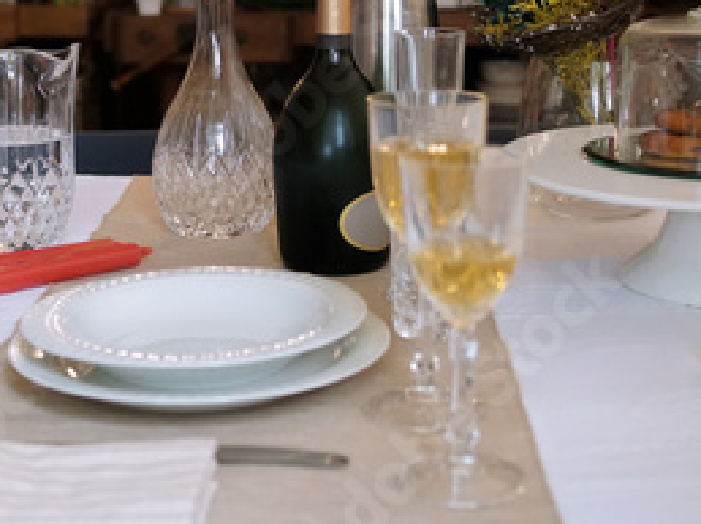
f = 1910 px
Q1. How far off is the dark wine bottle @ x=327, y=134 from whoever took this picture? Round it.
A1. 1.6 m

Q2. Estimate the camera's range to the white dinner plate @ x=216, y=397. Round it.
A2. 1.3 m

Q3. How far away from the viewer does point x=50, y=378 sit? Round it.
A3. 1.3 m

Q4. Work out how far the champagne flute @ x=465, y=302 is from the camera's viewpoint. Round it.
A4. 1.2 m

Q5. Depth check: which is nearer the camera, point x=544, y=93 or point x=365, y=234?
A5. Point x=365, y=234

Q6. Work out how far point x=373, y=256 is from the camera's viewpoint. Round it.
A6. 1.6 m

